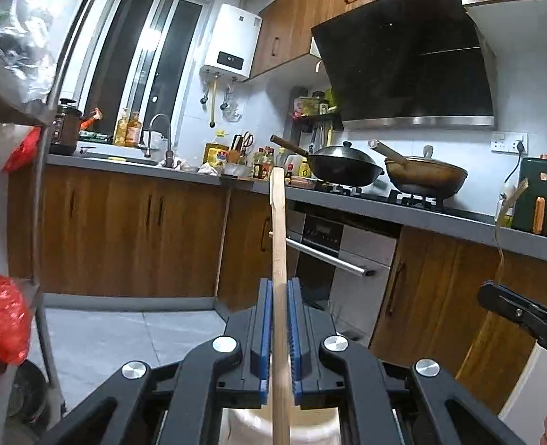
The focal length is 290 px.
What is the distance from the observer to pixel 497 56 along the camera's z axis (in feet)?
2.670

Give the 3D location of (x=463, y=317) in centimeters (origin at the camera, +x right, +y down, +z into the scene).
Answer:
(42.4, 21.4, 52.6)

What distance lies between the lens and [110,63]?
1.626 m

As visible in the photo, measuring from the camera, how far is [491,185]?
0.920 meters

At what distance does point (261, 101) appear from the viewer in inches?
75.92

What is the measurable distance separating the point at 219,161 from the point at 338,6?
1234 mm

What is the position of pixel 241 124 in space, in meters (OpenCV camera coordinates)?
(-0.244, -0.732, 2.091)

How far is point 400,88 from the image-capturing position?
115.0cm

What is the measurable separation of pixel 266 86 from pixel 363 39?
0.899 m

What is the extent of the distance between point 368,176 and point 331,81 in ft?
2.059

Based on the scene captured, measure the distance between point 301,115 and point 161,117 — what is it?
99.8 cm

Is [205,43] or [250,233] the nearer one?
[250,233]

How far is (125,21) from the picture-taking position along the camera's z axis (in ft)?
5.206

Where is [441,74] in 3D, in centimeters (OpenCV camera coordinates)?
(69.1, -61.0, 94.0)

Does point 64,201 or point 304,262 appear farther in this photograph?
point 64,201

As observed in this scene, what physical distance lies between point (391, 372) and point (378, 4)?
140.9cm

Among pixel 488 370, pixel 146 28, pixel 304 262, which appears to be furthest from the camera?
pixel 146 28

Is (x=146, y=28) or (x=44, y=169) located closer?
(x=44, y=169)

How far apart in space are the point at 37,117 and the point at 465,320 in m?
0.992

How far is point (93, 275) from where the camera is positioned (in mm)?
1262

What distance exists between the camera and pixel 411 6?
847 millimetres

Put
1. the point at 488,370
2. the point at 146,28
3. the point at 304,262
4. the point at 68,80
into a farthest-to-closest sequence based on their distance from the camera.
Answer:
1. the point at 146,28
2. the point at 68,80
3. the point at 304,262
4. the point at 488,370

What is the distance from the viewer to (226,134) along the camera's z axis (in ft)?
6.613
